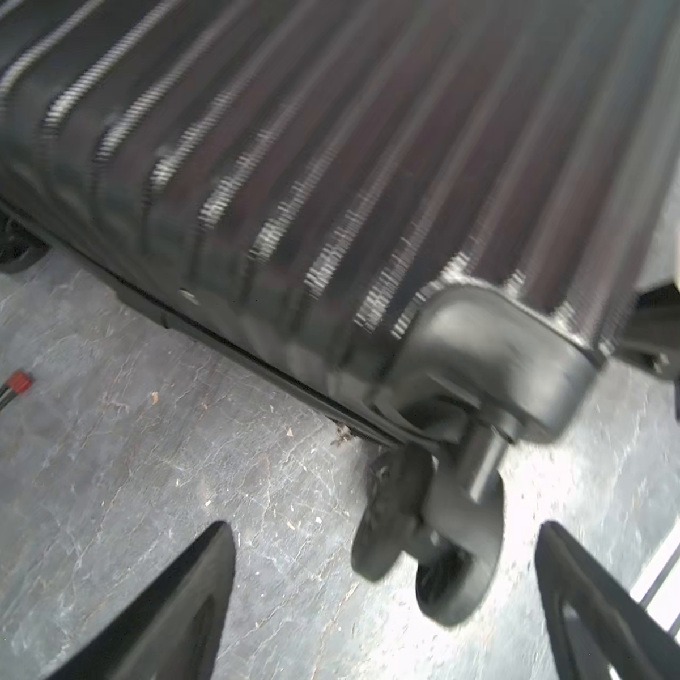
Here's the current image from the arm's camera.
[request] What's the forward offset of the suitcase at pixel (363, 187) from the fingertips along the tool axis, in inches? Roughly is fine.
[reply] Still 3 inches.
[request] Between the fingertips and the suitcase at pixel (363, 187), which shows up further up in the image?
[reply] In the image, the suitcase at pixel (363, 187) appears further up.
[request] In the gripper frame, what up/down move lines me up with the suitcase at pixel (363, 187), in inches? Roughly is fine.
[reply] You'd move 3 inches up.
